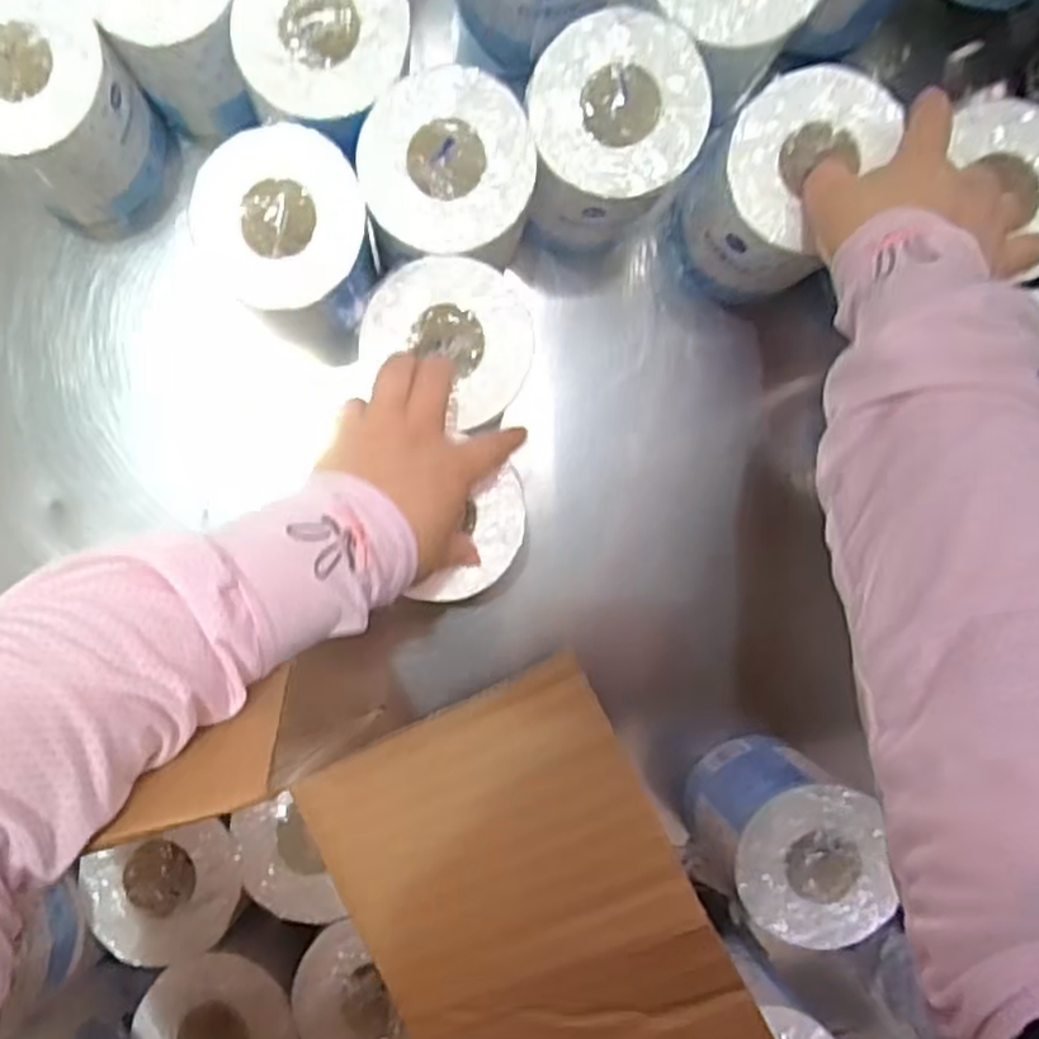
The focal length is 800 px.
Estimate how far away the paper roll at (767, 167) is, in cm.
49.1
